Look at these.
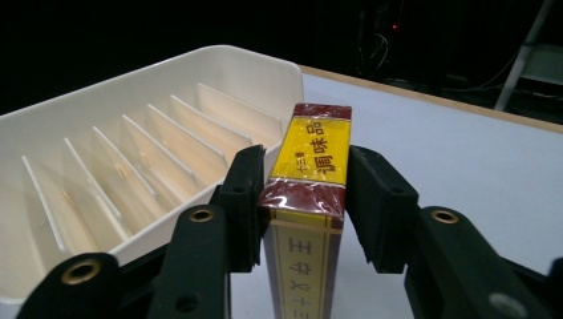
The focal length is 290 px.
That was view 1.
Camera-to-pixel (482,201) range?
~0.227 m
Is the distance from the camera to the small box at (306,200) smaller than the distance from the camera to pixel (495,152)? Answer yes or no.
Yes
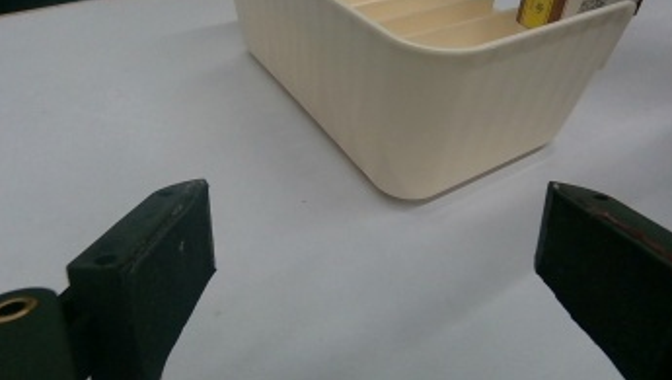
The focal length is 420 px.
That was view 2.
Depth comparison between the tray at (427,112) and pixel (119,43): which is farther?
Pixel (119,43)
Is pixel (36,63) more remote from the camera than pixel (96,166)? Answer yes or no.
Yes
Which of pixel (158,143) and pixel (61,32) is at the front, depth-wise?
Pixel (158,143)
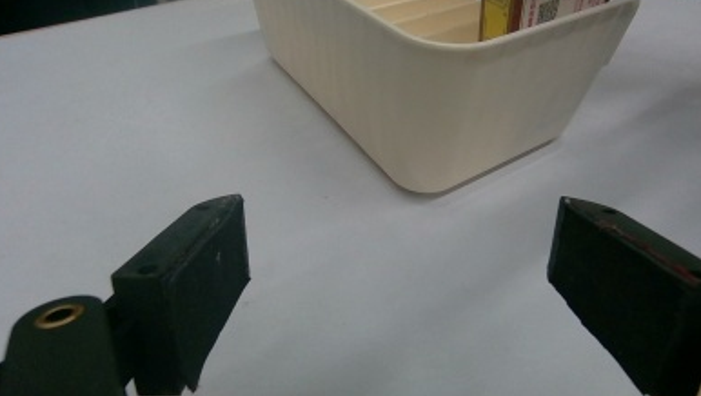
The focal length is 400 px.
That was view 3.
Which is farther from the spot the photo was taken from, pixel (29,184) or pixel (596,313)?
Pixel (29,184)
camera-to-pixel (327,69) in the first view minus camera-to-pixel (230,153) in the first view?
~1.265 m
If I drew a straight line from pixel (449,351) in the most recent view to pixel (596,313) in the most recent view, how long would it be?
~0.145 m
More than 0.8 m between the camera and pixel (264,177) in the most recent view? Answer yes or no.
No
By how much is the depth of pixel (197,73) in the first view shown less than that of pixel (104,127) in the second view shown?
0.047 m
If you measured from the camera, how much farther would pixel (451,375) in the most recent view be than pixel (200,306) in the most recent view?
~0.133 m
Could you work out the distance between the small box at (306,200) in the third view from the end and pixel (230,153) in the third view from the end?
~0.162 m
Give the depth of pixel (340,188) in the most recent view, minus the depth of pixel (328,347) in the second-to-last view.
0.080 m
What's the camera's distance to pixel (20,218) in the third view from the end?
~0.230 m
